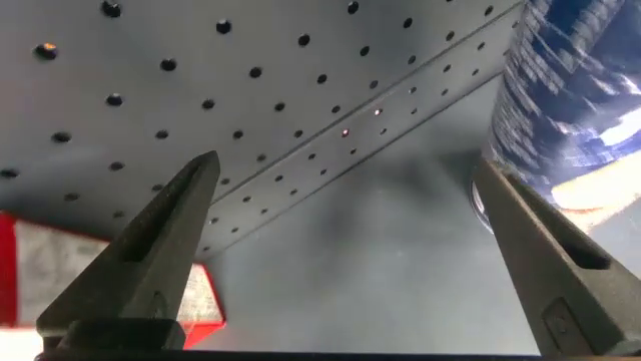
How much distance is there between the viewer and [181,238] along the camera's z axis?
9.6 cm

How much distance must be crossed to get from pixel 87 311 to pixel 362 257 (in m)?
0.167

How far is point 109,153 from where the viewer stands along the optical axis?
0.136 meters

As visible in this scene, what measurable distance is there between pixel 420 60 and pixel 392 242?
0.111m

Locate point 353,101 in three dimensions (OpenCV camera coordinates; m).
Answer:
(0.017, -0.045, 0.183)

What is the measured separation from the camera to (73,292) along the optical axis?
7.1 cm

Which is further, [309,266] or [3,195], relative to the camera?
[309,266]

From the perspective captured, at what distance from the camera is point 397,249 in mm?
211

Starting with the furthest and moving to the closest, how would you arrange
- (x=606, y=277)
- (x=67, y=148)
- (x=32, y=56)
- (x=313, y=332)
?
(x=313, y=332) → (x=67, y=148) → (x=32, y=56) → (x=606, y=277)

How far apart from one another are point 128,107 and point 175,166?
0.133 feet

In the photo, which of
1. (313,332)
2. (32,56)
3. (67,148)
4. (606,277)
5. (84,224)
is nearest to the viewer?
(606,277)

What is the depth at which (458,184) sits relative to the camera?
216 millimetres

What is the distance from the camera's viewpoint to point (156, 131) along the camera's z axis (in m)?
0.139

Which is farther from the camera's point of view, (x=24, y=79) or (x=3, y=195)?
(x=3, y=195)

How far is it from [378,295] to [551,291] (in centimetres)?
12.9

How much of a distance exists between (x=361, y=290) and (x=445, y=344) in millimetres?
56

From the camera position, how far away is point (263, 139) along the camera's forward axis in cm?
17.4

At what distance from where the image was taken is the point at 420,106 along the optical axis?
21.9cm

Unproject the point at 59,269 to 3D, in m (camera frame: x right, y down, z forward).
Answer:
(-0.107, 0.035, 0.131)

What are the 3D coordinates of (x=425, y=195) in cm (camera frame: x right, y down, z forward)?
(6.9, 0.8, 21.9)

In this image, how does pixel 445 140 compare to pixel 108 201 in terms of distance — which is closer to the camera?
pixel 108 201

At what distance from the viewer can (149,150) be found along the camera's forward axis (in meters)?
0.145

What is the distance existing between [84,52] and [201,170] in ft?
0.170
